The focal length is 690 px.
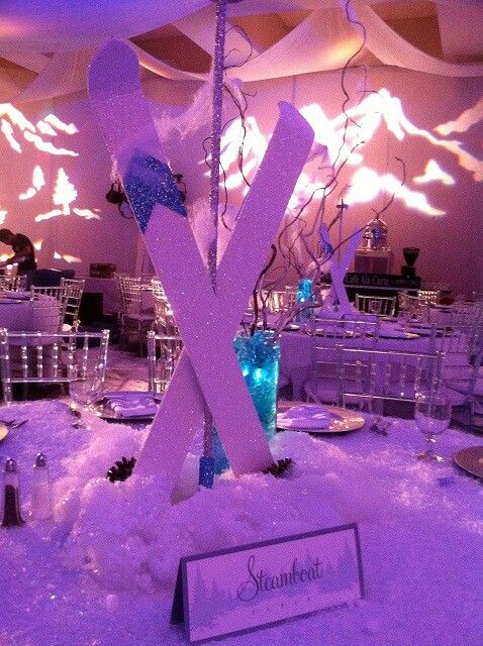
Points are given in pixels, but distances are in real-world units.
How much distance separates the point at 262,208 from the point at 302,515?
448mm

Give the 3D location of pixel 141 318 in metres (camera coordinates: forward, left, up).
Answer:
(6.71, 0.97, 0.04)

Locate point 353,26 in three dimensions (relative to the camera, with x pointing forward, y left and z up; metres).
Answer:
(6.69, -1.08, 2.88)

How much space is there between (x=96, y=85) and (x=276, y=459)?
64 cm

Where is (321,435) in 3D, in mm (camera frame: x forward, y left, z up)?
(1464, -171, -239)

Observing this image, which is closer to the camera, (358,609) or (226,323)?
(358,609)

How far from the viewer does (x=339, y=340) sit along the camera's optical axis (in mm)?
3199

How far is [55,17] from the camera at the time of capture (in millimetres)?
6016

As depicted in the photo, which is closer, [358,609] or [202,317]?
[358,609]

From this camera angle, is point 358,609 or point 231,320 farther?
point 231,320

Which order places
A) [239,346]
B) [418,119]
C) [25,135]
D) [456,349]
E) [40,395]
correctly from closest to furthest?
[239,346], [456,349], [40,395], [418,119], [25,135]

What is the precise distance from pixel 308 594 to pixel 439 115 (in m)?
8.46

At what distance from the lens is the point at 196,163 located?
31.8 ft

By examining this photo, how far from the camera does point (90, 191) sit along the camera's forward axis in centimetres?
1041

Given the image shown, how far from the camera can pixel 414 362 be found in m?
3.41

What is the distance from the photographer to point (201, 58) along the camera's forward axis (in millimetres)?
10062

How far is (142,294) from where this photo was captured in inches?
277

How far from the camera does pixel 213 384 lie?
3.28 feet

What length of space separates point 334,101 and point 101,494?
875 centimetres

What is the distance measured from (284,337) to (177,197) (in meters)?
2.52

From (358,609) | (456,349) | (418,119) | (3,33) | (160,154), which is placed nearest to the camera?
(358,609)

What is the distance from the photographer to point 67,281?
661 centimetres

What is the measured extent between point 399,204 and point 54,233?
17.5ft
